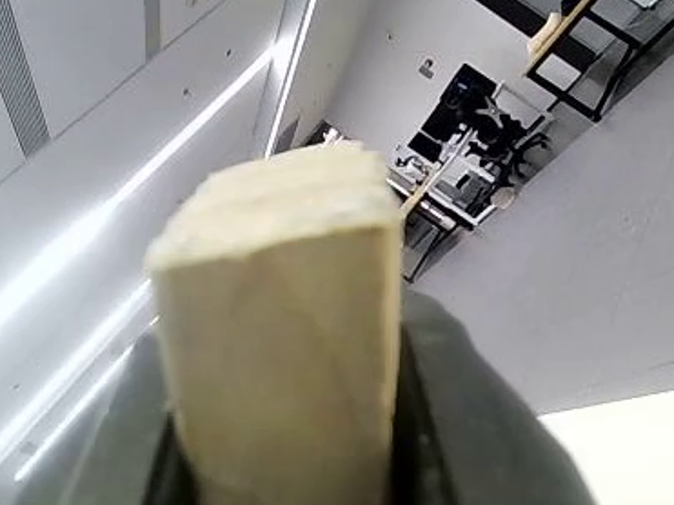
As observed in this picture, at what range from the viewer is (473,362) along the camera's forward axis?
7.0 cm

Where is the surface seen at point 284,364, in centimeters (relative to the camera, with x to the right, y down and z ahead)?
(-0.6, 1.2, 6.0)

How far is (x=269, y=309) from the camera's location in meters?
0.059

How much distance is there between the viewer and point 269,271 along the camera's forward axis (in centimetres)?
5.7

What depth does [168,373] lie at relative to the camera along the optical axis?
0.200 ft

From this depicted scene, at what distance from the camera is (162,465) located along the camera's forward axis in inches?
2.38

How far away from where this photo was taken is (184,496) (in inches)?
2.52

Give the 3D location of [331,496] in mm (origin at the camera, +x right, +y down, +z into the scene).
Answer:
(-1, 29, 66)

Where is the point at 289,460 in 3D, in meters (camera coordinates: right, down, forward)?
(-0.005, 0.024, 0.064)

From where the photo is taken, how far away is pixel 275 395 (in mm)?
61

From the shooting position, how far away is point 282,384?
0.199ft

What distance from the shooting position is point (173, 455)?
0.063 meters
